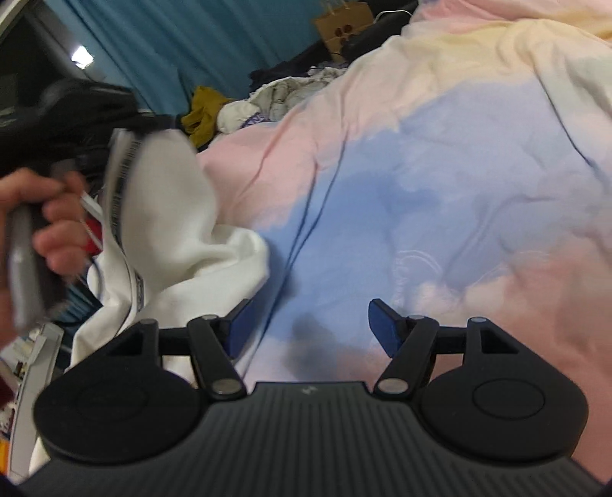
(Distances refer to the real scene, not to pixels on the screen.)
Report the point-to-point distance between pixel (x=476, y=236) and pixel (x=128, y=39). Around 165.4 centimeters.
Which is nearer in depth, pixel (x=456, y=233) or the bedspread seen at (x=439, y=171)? Pixel (x=456, y=233).
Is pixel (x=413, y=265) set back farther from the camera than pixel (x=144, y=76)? No.
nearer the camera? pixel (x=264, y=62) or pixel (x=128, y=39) Pixel (x=128, y=39).
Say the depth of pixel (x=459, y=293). Around 15.9 centimeters.
